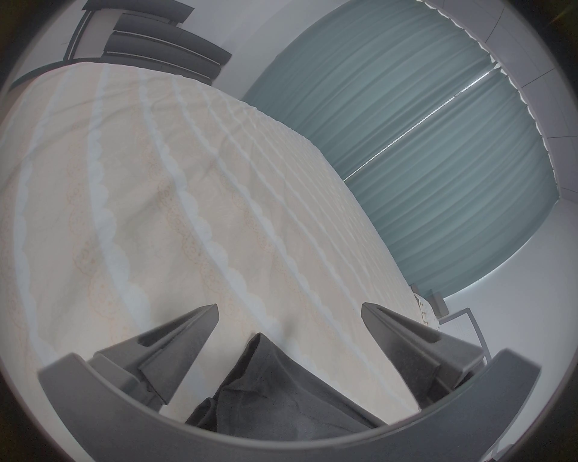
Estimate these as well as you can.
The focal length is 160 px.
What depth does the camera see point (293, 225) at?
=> I'd say 25.3 centimeters.
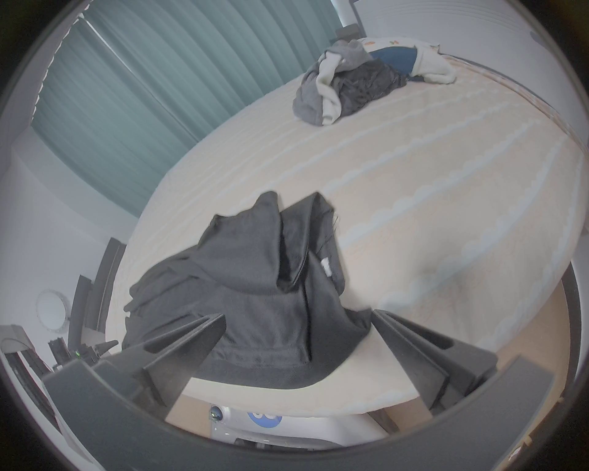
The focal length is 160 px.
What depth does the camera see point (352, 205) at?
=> I'd say 17.6 centimeters.
